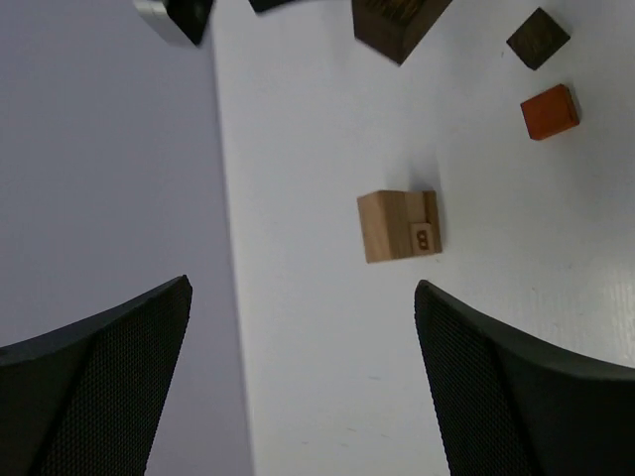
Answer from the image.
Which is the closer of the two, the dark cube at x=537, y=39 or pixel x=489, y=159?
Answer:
the dark cube at x=537, y=39
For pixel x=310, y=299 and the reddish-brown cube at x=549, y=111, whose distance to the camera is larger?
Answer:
pixel x=310, y=299
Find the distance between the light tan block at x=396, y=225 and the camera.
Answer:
13 inches
